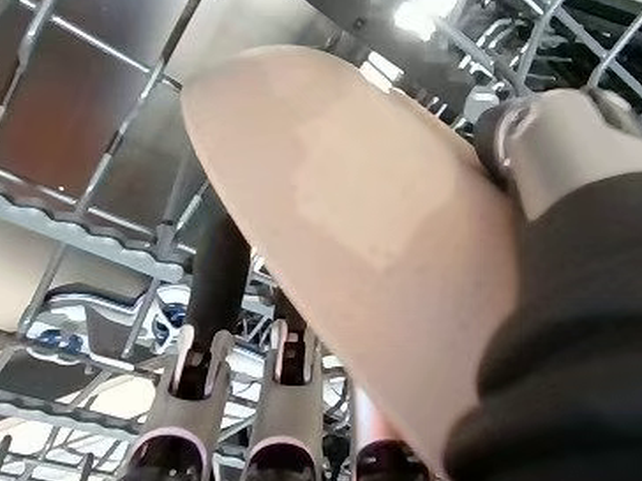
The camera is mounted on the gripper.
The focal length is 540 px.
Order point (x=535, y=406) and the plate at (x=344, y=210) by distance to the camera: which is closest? point (x=535, y=406)
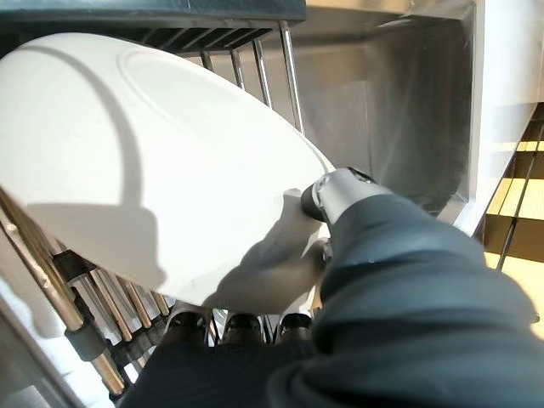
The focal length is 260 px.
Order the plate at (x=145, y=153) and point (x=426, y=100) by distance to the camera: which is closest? the plate at (x=145, y=153)
